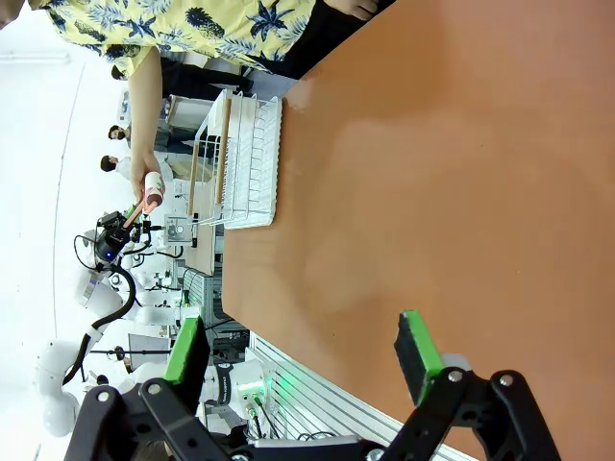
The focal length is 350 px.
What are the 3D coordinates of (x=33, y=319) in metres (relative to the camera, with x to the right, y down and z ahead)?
(-2.640, 0.788, 2.527)

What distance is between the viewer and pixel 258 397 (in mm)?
944

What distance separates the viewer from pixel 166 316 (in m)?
2.412

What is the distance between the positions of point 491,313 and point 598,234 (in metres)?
0.134

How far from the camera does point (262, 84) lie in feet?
9.550

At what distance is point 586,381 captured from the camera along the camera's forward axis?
203 mm

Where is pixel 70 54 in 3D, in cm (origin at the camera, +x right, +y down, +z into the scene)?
(-256.5, -197.7, 274.9)

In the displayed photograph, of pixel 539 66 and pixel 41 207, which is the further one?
pixel 41 207

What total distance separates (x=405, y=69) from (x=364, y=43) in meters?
0.149

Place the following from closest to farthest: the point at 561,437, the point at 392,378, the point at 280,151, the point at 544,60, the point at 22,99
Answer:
the point at 561,437
the point at 544,60
the point at 392,378
the point at 280,151
the point at 22,99

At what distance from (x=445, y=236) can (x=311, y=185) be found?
1.217 feet

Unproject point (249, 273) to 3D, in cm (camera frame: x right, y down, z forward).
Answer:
(-17.7, 10.8, 103.5)

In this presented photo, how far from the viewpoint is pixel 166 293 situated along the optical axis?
255.2 cm

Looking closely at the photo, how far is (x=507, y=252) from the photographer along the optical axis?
300mm

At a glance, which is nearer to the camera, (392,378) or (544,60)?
(544,60)

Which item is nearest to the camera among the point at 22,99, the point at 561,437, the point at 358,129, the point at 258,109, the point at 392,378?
the point at 561,437

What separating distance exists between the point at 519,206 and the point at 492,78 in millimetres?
149

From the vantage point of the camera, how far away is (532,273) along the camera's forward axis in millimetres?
272

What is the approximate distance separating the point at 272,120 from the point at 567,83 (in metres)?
0.649

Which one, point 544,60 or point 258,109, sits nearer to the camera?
point 544,60

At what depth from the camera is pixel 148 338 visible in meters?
2.222

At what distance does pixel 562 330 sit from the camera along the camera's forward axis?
0.772 ft

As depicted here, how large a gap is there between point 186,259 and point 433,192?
7.195ft
